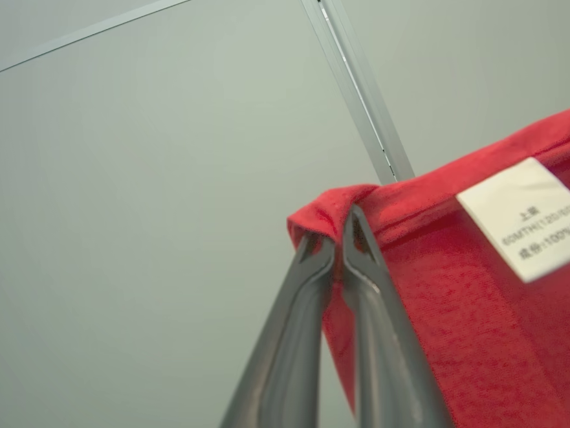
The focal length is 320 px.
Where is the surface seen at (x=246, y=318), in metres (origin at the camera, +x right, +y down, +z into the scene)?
(-0.076, 0.212, 0.665)

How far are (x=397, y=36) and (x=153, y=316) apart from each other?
767 millimetres

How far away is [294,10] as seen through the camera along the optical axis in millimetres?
623

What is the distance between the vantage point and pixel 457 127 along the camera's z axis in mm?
638

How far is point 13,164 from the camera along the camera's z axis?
2.159 feet

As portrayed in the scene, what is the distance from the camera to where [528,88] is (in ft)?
2.011

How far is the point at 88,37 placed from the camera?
63.8 centimetres

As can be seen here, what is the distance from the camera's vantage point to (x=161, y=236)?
0.664 meters

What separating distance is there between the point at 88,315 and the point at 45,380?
12.3cm

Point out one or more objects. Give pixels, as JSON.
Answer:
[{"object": "white care label", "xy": [533, 219]}, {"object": "garment", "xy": [559, 336]}]

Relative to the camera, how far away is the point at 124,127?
65.0 centimetres

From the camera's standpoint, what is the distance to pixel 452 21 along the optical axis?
0.608 meters

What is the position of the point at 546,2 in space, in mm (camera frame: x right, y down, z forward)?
(583, -475, 591)

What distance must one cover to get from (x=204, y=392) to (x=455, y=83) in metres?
0.823

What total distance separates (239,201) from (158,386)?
0.400m
